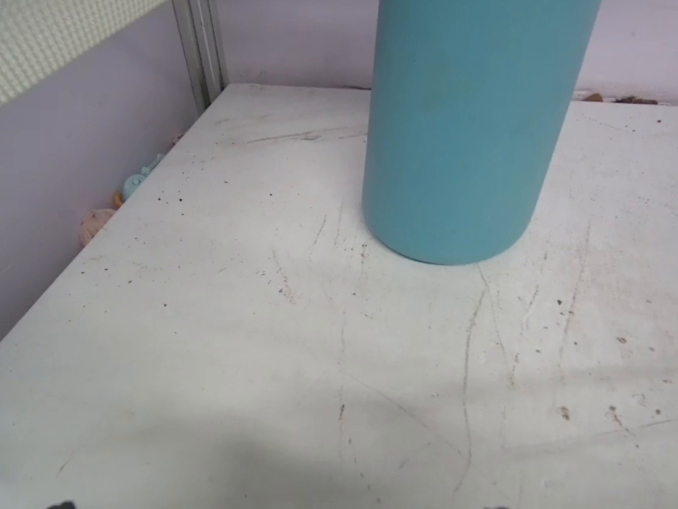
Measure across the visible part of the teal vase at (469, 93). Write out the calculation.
True size: about 8.8 cm
Opposite edges: (373, 84), (570, 103)
Apparent size = sqrt((570 - 373)^2 + (103 - 84)^2) = 198 px
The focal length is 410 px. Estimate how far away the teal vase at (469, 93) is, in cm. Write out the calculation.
Depth = focal length * true size / apparent size = 410 * 8.8 / 198 = 18.2 cm
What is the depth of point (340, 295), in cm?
24.1
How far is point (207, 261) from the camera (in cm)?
27.3
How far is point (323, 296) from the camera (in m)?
0.24
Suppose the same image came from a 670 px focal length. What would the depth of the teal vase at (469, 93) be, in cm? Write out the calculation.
Depth = focal length * true size / apparent size = 670 * 8.8 / 198 = 29.8 cm
